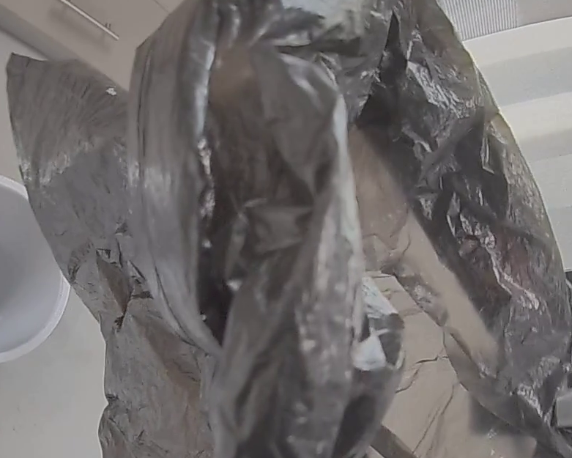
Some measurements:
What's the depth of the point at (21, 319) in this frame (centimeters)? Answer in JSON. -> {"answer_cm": 45}
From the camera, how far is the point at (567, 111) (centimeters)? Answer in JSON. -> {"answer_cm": 117}
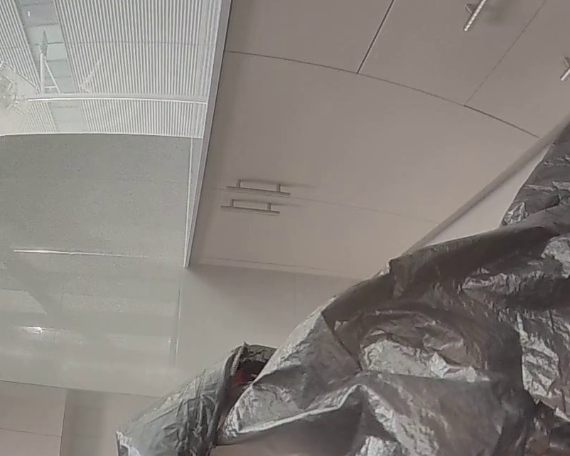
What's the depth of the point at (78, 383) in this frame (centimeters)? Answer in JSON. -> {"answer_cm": 88}
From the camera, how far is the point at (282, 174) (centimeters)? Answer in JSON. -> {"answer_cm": 87}
